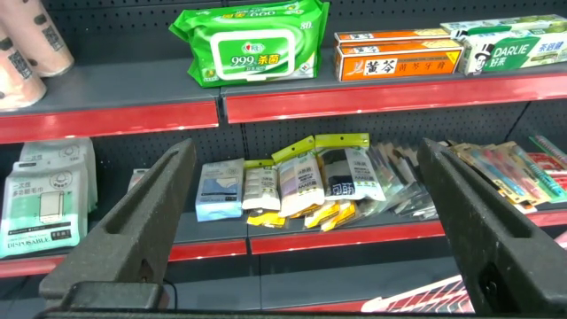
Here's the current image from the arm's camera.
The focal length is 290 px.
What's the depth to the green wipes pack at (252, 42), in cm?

40.2 cm

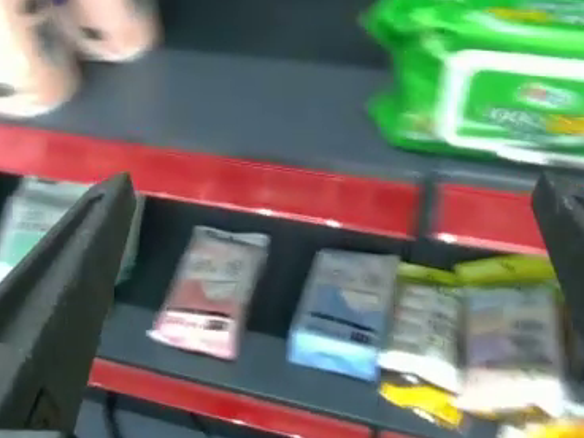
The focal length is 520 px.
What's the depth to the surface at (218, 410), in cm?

70.3 cm

